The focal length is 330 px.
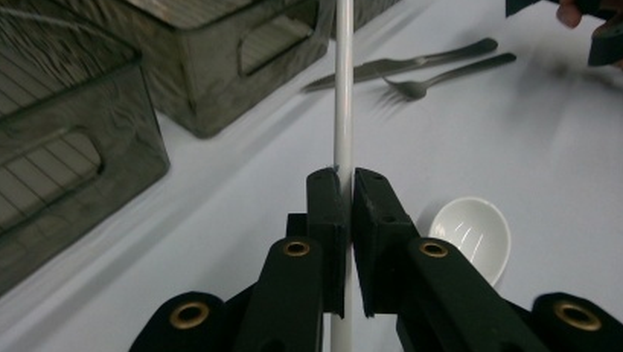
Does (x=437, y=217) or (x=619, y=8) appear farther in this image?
(x=619, y=8)

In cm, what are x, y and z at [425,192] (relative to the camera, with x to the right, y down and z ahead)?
(7.5, 1.1, 21.6)

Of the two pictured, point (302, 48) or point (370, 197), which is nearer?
point (370, 197)

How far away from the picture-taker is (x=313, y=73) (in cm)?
27.8

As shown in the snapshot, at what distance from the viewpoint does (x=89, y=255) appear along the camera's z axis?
167mm

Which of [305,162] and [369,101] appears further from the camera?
[369,101]

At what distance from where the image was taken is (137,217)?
0.600 feet

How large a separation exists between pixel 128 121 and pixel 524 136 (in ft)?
0.92

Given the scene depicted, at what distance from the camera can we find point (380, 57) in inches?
12.04

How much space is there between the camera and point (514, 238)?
0.663ft

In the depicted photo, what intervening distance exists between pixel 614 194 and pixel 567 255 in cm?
8.0

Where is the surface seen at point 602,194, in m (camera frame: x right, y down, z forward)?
(0.209, 0.013, 0.233)

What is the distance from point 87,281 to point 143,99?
0.301ft

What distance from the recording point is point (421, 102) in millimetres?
273

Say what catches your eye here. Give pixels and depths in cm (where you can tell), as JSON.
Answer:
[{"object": "white ceramic spoon", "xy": [468, 229], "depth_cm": 19.8}, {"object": "white chopstick", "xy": [343, 84]}]

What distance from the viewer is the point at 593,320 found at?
2.07 inches

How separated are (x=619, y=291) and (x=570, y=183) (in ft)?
0.26

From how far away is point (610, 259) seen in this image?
20.0 centimetres
